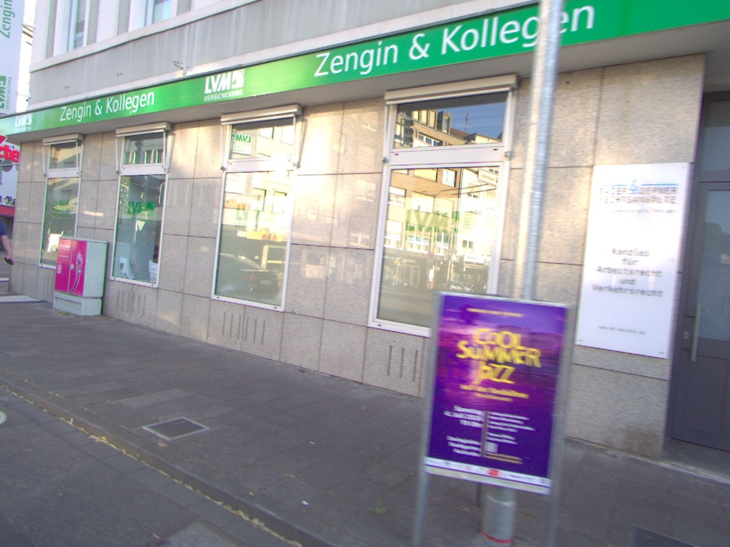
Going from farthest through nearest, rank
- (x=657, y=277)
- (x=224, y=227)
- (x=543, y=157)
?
1. (x=224, y=227)
2. (x=657, y=277)
3. (x=543, y=157)

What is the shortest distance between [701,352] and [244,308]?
5338 mm

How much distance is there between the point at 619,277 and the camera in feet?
12.8

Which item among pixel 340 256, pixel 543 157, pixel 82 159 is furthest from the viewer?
pixel 82 159

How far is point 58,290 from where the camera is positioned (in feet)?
28.4

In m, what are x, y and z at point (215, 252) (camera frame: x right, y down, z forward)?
(-2.21, -0.30, 6.85)

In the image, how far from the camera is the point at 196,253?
23.2ft

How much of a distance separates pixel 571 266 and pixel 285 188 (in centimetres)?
924

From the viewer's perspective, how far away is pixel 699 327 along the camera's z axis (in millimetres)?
4016

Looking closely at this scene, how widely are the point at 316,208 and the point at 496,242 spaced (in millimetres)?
2357

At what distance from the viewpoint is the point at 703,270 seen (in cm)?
415

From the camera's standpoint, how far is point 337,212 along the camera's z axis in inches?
222

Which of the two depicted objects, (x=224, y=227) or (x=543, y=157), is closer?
(x=543, y=157)

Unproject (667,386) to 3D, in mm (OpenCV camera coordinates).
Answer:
(2492, 896, 3647)

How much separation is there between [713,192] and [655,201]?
88 centimetres

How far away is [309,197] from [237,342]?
2.24 m

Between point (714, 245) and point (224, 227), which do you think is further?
point (224, 227)

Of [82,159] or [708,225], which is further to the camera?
[82,159]

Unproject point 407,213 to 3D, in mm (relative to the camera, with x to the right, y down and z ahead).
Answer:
(499, -671, 5316)

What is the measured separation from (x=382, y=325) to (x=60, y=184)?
28.6ft

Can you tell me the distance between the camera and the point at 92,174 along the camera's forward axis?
8.87 m

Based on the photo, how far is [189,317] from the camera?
279 inches

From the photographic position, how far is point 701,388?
13.4 feet
